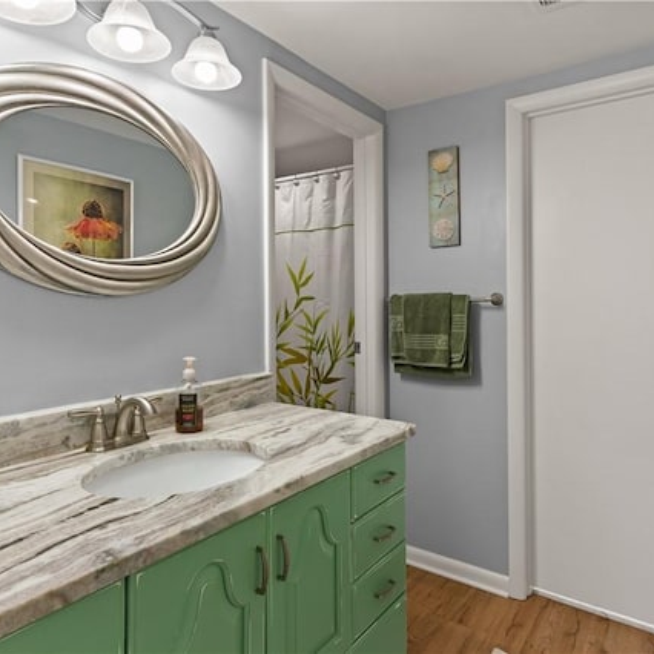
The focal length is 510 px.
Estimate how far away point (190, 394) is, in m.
1.400
